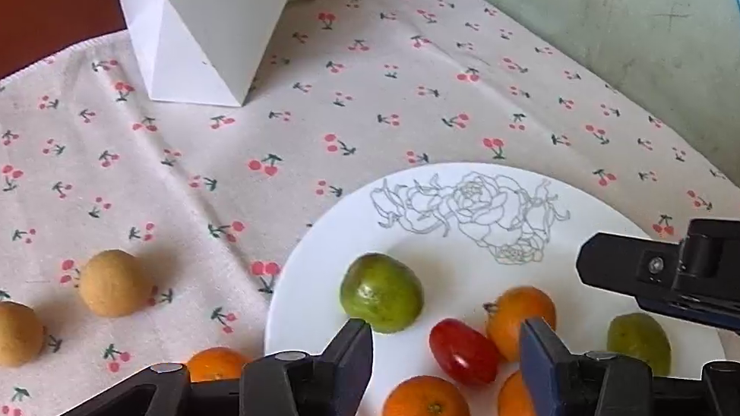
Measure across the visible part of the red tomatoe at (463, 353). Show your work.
True size ≈ 3.0 cm
Edges: (430, 333), (496, 374)
Apparent size = √((496 - 430)² + (374 - 333)²) = 78 px
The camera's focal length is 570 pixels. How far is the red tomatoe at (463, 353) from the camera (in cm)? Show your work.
Distance from the camera = focal length · true size / apparent size = 570 · 3.0 / 78 = 21.9 cm
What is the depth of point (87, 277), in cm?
18.3
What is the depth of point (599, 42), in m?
0.438
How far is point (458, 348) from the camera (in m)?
0.205
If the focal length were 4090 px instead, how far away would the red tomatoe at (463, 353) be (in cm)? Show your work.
Distance from the camera = focal length · true size / apparent size = 4090 · 3.0 / 78 = 157.3 cm
